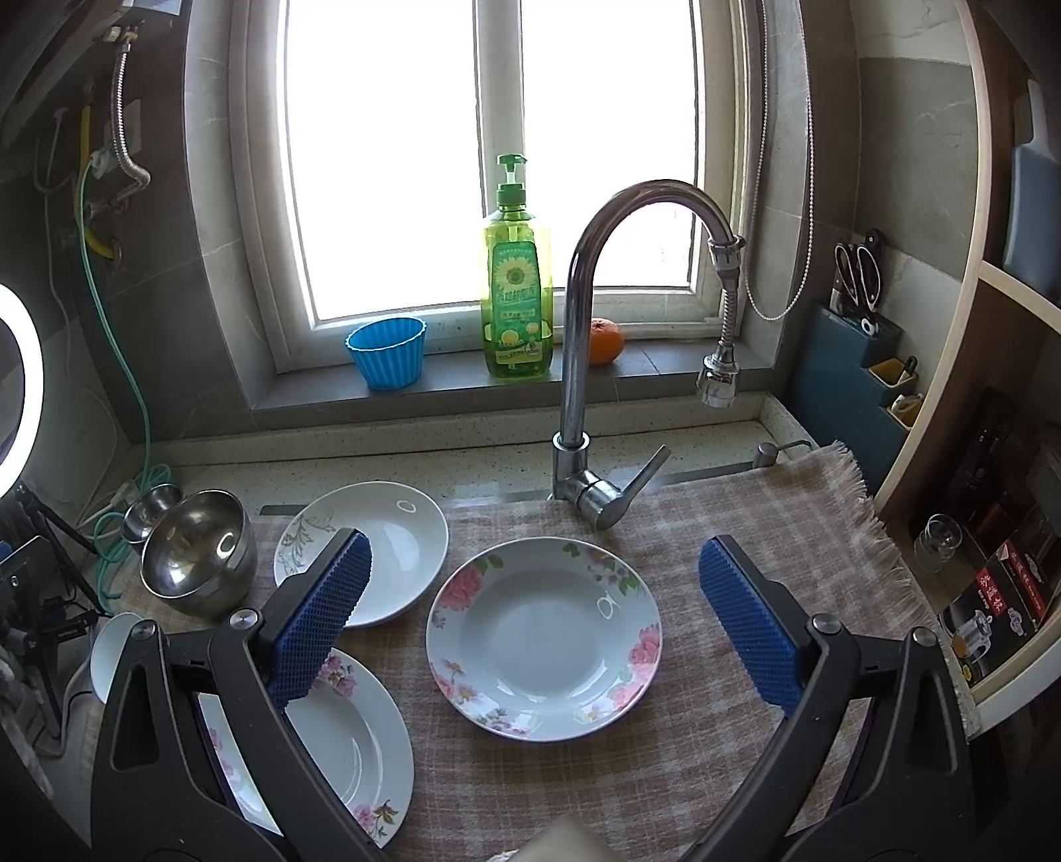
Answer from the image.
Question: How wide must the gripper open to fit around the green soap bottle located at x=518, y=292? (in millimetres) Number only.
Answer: 83

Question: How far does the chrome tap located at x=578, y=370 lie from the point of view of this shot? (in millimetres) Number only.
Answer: 348

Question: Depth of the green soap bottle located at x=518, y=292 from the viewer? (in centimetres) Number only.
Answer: 46.9

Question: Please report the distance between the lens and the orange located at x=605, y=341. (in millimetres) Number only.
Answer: 534

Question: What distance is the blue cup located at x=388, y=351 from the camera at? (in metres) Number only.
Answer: 0.484

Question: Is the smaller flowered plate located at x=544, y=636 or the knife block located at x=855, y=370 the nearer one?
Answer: smaller flowered plate

